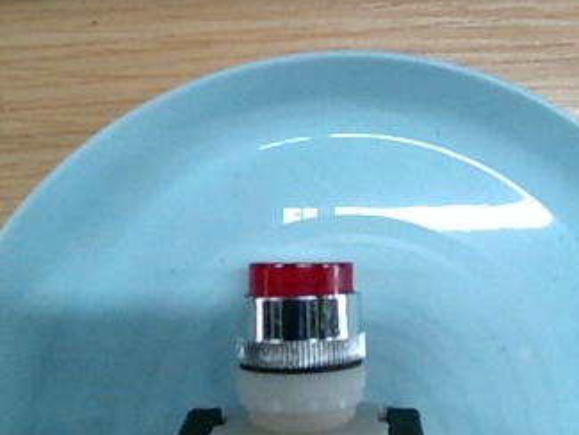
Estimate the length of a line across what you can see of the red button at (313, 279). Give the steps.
Real size ≈ 2.2 cm
Edge pixels: (250, 279), (351, 279)
Size in the image = 351 - 250 = 101 px
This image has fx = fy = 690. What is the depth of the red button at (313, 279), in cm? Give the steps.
Distance = focal length × real size / size in the image = 690 × 2.2 / 101 = 15.0 cm
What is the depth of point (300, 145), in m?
0.170
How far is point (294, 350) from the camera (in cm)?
14.2
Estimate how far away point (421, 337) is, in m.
0.167
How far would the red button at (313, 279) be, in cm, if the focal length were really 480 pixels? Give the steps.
Distance = focal length × real size / size in the image = 480 × 2.2 / 101 = 10.5 cm
